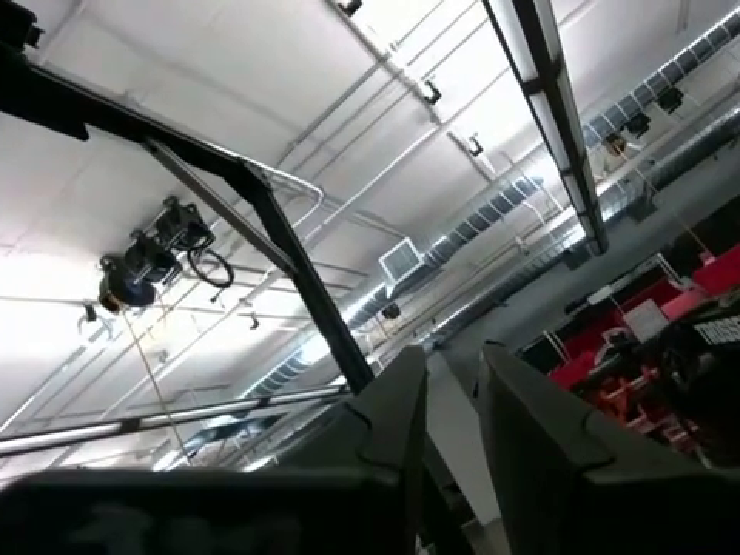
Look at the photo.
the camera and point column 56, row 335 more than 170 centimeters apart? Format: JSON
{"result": true}
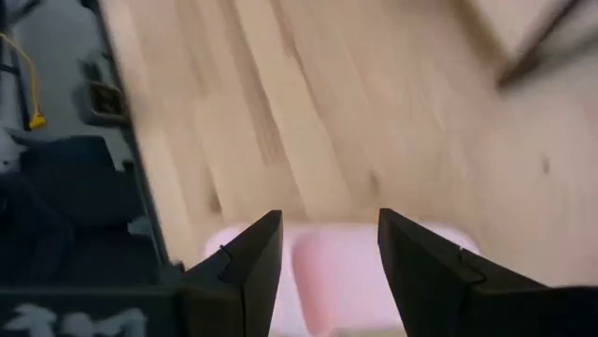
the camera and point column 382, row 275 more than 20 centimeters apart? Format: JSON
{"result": true}
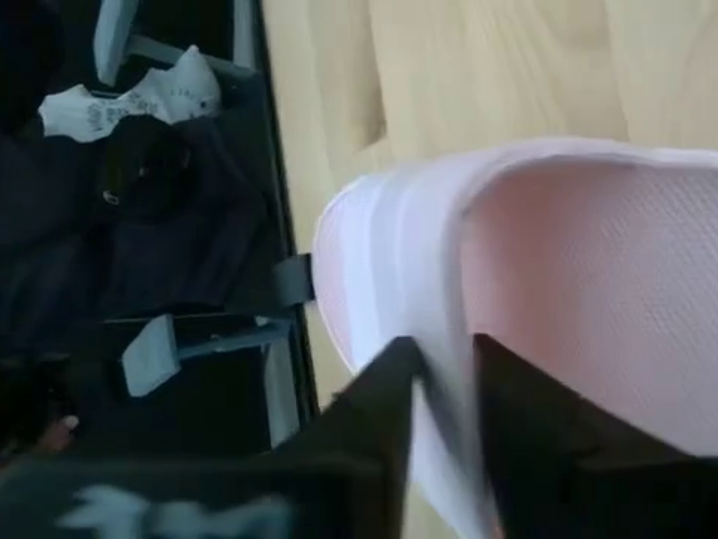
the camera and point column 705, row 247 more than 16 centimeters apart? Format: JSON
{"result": false}
